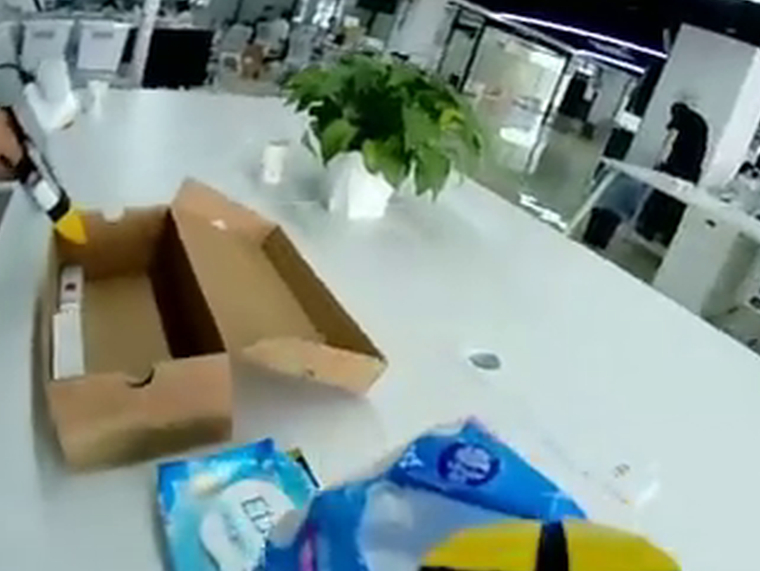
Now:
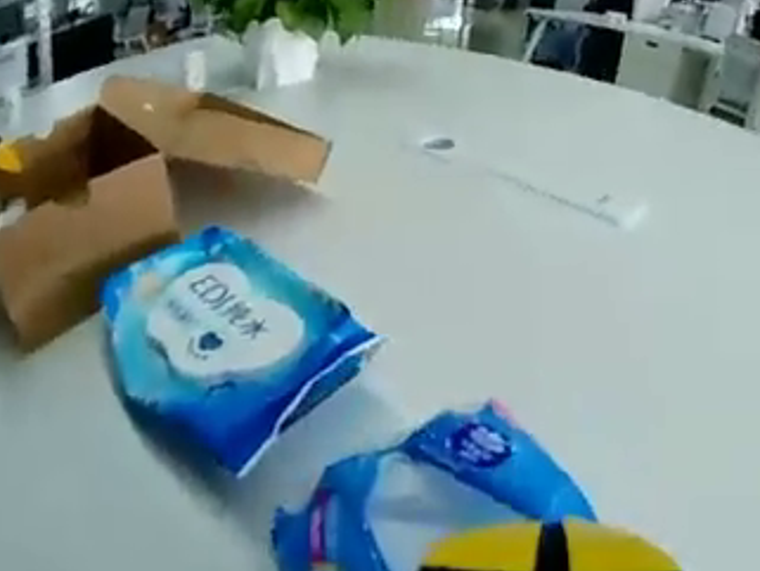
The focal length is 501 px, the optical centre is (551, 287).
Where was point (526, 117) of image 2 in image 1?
[572, 331]
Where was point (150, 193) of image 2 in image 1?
[211, 381]
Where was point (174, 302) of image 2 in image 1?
[227, 517]
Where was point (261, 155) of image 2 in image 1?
[319, 365]
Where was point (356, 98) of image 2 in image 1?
[420, 256]
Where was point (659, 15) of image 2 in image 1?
[724, 187]
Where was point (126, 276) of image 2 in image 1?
[183, 470]
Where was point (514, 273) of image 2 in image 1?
hidden
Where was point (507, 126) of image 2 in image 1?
[552, 343]
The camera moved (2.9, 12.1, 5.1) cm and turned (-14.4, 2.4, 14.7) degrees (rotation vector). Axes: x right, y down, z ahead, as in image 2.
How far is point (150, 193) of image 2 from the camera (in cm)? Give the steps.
Same point in image 1: (211, 381)
Lens distortion: too large to triangulate
Estimated depth ≈ 25.3 cm
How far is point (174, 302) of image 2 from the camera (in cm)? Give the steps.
Same point in image 1: (227, 517)
Lens distortion: too large to triangulate
Estimated depth ≈ 22.0 cm
